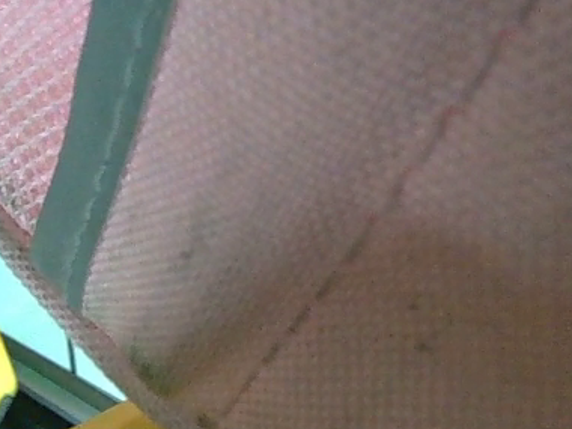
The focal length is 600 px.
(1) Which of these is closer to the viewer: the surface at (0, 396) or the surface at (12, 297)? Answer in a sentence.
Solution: When the surface at (0, 396) and the surface at (12, 297) are compared by distance to the camera, the closer is the surface at (0, 396).
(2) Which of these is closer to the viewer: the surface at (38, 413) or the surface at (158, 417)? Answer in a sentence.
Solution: When the surface at (38, 413) and the surface at (158, 417) are compared by distance to the camera, the closer is the surface at (158, 417).
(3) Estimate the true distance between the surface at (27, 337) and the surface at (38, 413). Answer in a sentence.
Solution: A straight line from the surface at (27, 337) to the surface at (38, 413) would be 5.2 cm long.
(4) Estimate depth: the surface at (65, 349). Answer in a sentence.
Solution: Along the camera's viewing axis, the surface at (65, 349) is 30.3 cm out.
